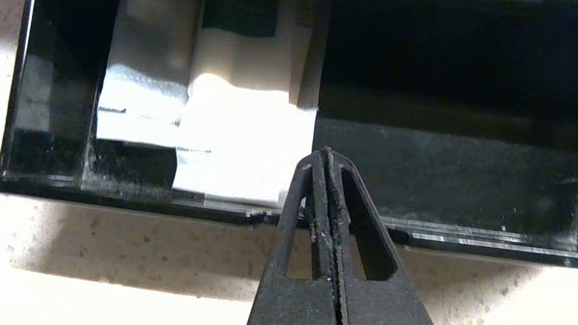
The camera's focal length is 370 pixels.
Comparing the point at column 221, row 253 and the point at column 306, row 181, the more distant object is the point at column 221, row 253.
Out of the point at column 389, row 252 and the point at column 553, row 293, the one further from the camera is the point at column 553, row 293.
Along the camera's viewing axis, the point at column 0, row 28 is 0.177 m out.
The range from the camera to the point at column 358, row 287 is 0.077 m.
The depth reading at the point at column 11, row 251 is 0.173 m.
